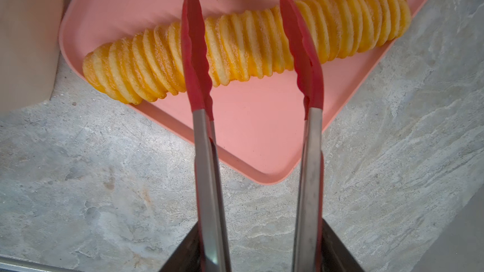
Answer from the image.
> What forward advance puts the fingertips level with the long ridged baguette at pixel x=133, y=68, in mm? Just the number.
100
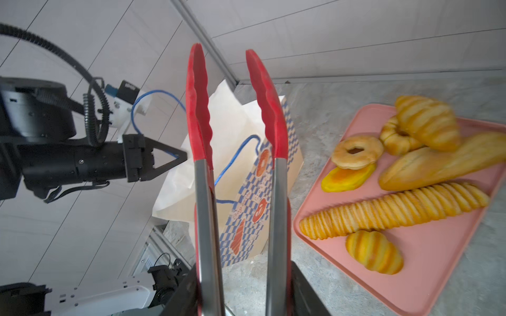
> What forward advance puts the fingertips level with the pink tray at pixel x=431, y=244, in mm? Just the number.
175
